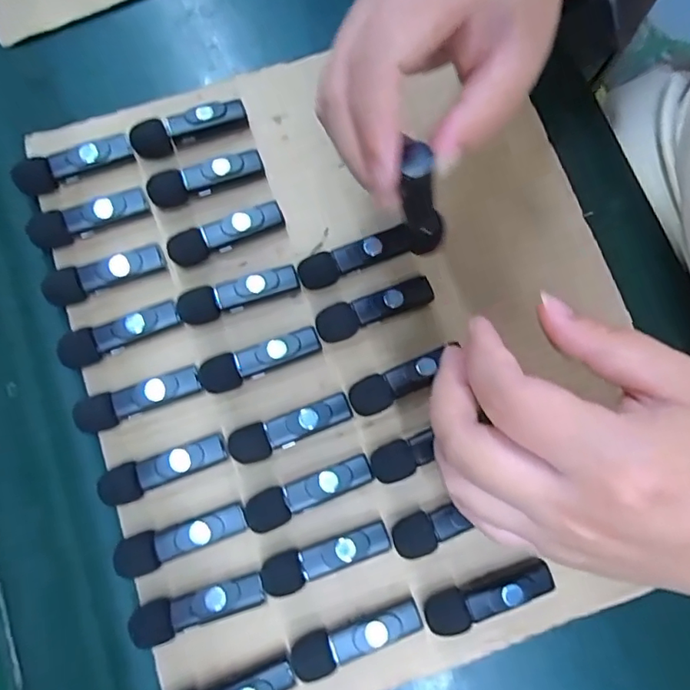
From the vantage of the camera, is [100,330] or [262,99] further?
[262,99]

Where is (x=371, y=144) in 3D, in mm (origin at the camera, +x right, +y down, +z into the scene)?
(9, -71, 187)

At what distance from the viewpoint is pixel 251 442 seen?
0.27 m

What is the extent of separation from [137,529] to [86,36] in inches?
11.70

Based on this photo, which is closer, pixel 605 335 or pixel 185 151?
pixel 605 335

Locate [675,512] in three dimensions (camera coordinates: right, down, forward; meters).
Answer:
(0.096, 0.049, 0.153)

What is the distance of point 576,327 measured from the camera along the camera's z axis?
7.40 inches

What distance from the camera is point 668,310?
0.922 feet

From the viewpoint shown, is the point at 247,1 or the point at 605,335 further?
the point at 247,1

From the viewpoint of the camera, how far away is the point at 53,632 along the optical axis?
10.80 inches

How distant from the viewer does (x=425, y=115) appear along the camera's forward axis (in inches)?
8.31

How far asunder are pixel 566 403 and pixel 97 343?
0.23 meters

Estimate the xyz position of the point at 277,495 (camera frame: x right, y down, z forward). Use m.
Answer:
(-0.034, 0.075, 0.264)

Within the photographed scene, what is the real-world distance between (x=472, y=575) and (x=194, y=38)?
0.35 m

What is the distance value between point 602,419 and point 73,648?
0.28 metres

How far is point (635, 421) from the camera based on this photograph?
0.16m

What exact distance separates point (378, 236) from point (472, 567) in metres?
0.18

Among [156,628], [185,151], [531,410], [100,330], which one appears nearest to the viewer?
[531,410]

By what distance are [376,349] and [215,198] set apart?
0.13 metres

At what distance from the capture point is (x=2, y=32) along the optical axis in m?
0.32

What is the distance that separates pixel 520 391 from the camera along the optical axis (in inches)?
6.77

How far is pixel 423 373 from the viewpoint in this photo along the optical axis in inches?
10.81

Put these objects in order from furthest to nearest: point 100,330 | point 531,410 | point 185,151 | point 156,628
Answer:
point 185,151
point 100,330
point 156,628
point 531,410
